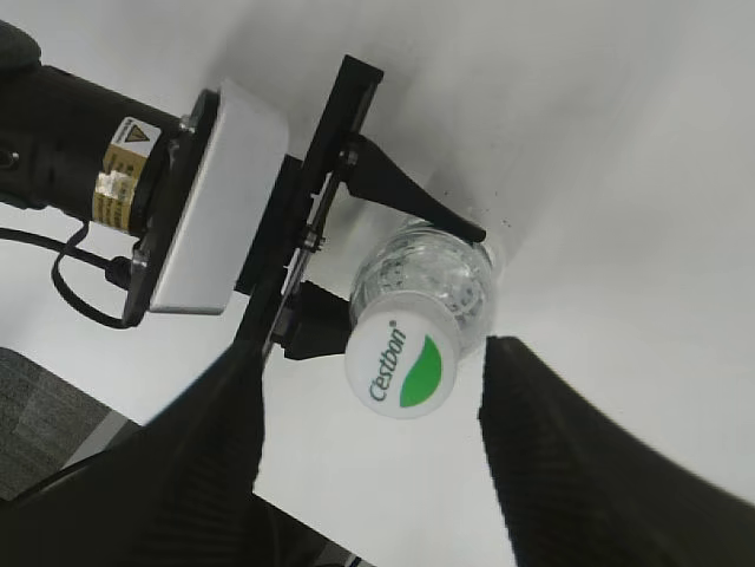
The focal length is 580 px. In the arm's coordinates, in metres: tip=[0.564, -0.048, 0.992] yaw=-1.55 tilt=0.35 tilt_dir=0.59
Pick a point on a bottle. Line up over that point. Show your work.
Bottle: pixel (431, 278)
Going straight down, the gripper lands at: (399, 336)
Offset right in the picture ≈ 0.003 m
Offset up in the picture ≈ 0.006 m
Picture right, in the arm's axes = (cos(yaw), sin(yaw)) = (cos(-1.55), sin(-1.55)) = (0.021, -1.000)
Picture up, in the arm's axes = (-sin(yaw), cos(yaw)) = (1.000, 0.021)
Move = offset right × picture right + offset up × picture up = 0.003 × (0.021, -1.000) + 0.006 × (1.000, 0.021) = (0.006, -0.003) m
Goal = tip + move = (0.564, -0.048) + (0.006, -0.003) = (0.570, -0.051) m
Distance to move = √(0.006² + (-0.003)²) = 0.007 m
Lined up before moving (within 0.02 m)? 0.007 < 0.02, so yes
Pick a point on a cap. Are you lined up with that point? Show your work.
Cap: pixel (401, 365)
Going straight down, the gripper lands at: (399, 336)
Offset right in the picture ≈ 0.001 m
Offset up in the picture ≈ -0.008 m
Picture right, in the arm's axes = (cos(yaw), sin(yaw)) = (cos(-1.55), sin(-1.55)) = (0.021, -1.000)
Picture up, in the arm's axes = (-sin(yaw), cos(yaw)) = (1.000, 0.021)
Move = offset right × picture right + offset up × picture up = 0.001 × (0.021, -1.000) + (-0.008) × (1.000, 0.021) = (-0.008, -0.001) m
Goal = tip + move = (0.564, -0.048) + (-0.008, -0.001) = (0.556, -0.049) m
Distance to move = √((-0.008)² + (-0.001)²) = 0.008 m
Lined up (within 0.02 m)? 0.008 < 0.02, so yes
